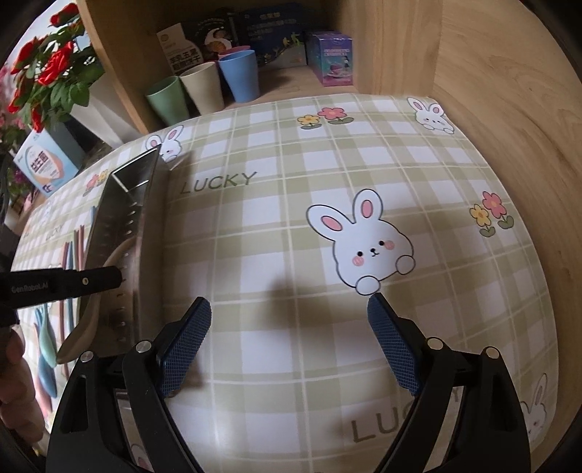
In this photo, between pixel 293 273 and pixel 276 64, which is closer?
pixel 293 273

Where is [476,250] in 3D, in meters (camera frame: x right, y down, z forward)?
(0.178, 0.008, 0.156)

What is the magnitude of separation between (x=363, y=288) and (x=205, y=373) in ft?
0.445

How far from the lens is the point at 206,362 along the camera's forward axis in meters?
0.143

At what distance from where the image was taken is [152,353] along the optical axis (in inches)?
2.56

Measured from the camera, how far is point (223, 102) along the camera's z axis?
377mm

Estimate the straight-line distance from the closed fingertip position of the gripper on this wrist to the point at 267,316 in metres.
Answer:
0.037

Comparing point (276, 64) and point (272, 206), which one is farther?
point (276, 64)

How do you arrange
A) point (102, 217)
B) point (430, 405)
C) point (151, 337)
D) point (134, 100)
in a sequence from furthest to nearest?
point (134, 100) → point (102, 217) → point (151, 337) → point (430, 405)

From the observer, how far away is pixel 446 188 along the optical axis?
19.4cm

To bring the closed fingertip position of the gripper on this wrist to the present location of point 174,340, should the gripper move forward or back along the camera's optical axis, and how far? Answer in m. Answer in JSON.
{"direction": "back", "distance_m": 0.054}

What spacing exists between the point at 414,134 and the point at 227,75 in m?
0.337

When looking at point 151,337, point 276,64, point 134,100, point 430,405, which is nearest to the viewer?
point 430,405

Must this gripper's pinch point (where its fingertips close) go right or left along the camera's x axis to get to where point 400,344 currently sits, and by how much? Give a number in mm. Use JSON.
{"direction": "right", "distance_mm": 43}

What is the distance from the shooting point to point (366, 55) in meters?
0.266

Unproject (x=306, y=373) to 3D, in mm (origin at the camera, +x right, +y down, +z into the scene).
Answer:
(13, 90, 134)

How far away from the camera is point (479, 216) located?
172mm

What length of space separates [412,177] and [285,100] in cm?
24.1

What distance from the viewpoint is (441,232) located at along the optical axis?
0.562ft

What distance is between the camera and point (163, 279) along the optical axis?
0.601ft

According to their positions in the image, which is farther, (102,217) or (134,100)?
(134,100)

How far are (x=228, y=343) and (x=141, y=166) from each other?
0.255m

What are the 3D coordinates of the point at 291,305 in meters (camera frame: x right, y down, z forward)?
(0.003, 0.046, 0.160)

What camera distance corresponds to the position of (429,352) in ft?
0.206

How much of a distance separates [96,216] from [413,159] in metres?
0.379

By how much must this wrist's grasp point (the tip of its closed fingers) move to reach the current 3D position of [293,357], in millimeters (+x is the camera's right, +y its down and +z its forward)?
(3, 43, 11)

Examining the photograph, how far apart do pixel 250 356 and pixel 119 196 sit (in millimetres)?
272
